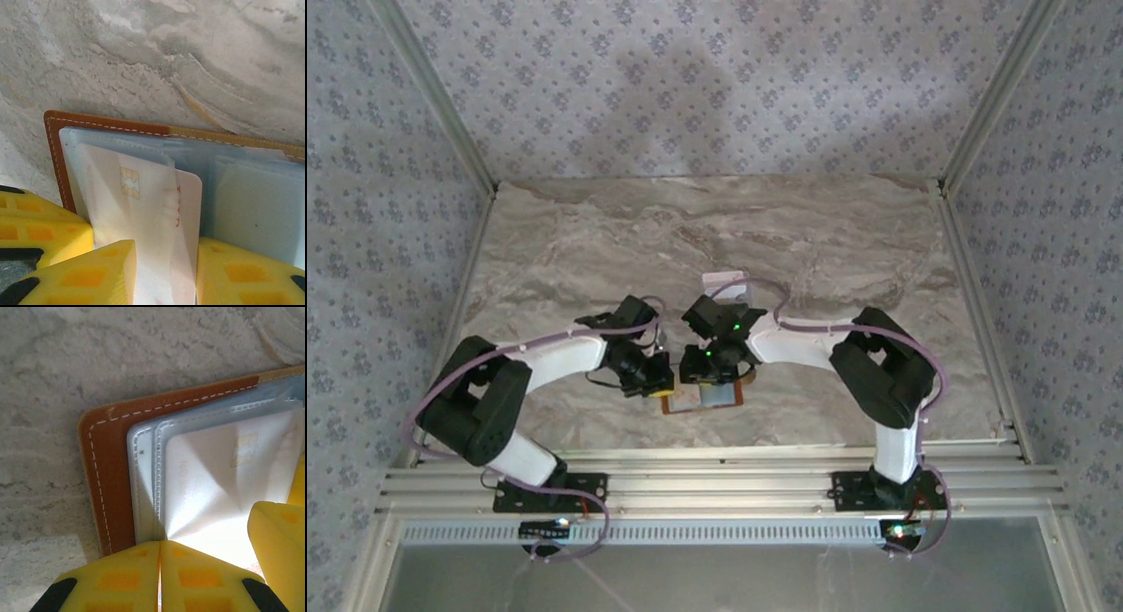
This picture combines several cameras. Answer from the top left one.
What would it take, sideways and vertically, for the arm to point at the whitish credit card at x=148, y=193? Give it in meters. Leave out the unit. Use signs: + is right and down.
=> -0.006, -0.022
